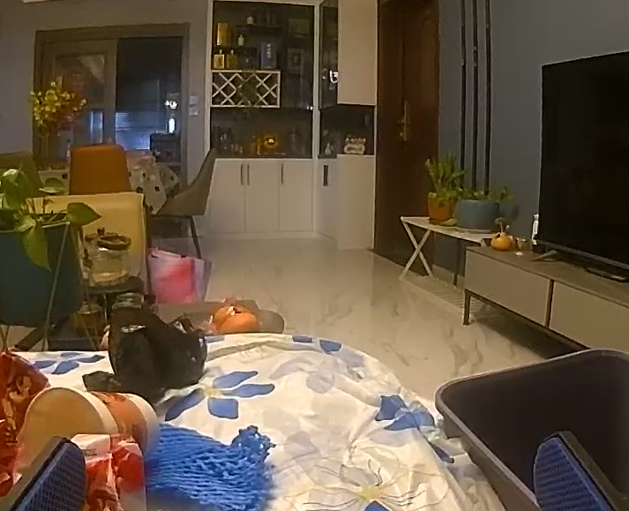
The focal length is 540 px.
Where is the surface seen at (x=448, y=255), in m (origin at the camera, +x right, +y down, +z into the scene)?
(0.840, -0.006, 3.362)

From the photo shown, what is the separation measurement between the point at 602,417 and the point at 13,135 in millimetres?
5364

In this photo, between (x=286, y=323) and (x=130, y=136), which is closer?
(x=286, y=323)

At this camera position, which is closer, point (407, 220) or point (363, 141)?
point (407, 220)

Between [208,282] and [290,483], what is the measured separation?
127.40 inches

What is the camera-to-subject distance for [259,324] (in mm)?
1079

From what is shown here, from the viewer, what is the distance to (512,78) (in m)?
2.764

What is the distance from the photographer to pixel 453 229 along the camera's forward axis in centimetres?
287.0

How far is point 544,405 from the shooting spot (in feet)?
1.646

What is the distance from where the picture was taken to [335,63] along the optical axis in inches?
188.83

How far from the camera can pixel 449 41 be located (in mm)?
3417

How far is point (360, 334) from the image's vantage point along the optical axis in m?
2.487

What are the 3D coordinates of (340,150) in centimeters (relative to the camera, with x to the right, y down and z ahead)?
(23.5, -97.0, 498.2)

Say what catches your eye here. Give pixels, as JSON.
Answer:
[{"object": "blue net", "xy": [205, 469]}, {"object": "grey bin", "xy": [593, 436]}]

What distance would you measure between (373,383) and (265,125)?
16.203ft

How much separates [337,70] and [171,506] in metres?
4.742

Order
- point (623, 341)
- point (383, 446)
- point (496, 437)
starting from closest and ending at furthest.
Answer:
point (383, 446) → point (496, 437) → point (623, 341)

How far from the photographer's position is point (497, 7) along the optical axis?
9.303ft
